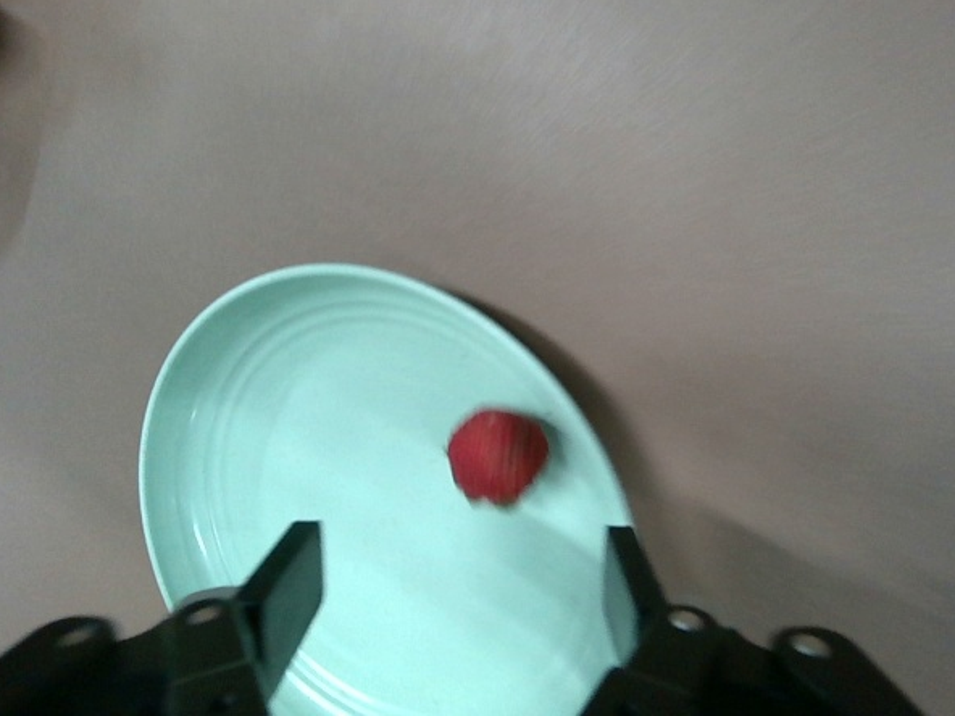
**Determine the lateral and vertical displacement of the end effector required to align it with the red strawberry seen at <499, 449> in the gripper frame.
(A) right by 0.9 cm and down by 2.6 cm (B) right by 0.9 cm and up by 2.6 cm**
B

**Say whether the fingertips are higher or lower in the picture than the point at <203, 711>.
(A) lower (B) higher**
B

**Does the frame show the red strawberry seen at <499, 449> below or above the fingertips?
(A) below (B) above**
B

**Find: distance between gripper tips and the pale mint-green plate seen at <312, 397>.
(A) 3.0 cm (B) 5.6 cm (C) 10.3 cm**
C

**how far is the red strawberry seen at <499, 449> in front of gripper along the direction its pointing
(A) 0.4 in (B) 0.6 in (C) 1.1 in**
C

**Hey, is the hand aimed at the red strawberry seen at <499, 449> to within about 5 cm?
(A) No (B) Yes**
B

